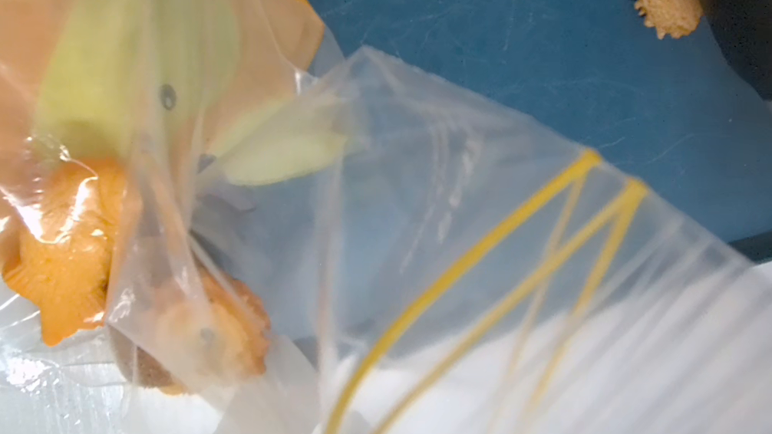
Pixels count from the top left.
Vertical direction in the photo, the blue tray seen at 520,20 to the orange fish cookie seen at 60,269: down.
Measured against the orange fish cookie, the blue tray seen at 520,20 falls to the right in the image.
